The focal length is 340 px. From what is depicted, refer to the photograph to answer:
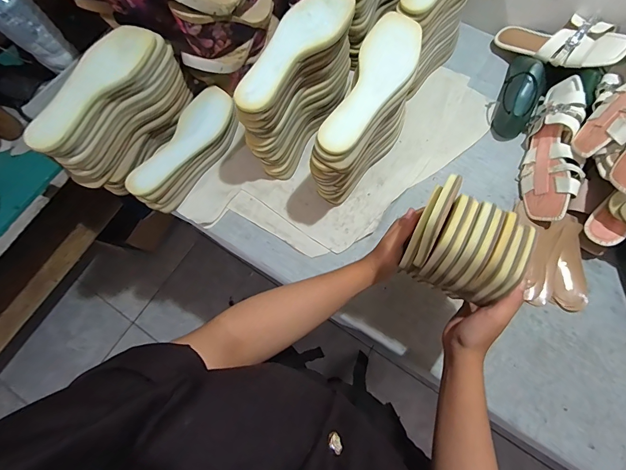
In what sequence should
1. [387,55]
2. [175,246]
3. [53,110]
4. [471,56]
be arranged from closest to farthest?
[387,55] → [53,110] → [471,56] → [175,246]

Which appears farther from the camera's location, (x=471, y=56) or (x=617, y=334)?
(x=471, y=56)

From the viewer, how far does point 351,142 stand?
44.1cm

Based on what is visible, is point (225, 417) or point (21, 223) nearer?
point (225, 417)

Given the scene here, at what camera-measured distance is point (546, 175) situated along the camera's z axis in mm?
553

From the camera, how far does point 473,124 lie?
63.8cm

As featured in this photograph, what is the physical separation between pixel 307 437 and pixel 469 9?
33.22 inches

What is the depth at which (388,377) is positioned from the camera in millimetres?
1158

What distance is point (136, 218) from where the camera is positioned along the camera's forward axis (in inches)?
51.72

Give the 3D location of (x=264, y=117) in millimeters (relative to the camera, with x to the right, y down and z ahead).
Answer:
(-64, -165, 477)

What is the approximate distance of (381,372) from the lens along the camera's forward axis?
1175mm

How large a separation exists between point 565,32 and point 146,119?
756 mm

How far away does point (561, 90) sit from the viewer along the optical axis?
0.57 metres

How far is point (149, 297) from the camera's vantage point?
143.3 centimetres

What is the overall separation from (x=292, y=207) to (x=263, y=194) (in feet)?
0.20

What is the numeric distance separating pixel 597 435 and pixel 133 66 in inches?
34.67

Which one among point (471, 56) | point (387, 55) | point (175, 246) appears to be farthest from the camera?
point (175, 246)

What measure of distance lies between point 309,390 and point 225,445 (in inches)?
3.42

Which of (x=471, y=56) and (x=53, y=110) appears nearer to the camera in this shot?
(x=53, y=110)

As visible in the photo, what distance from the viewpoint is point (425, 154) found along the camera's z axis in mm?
632

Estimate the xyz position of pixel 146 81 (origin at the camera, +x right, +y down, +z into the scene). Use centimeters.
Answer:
(-26.2, -24.8, 56.7)

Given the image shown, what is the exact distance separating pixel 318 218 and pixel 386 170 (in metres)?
0.16

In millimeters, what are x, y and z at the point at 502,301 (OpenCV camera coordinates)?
(202, 70, 351)
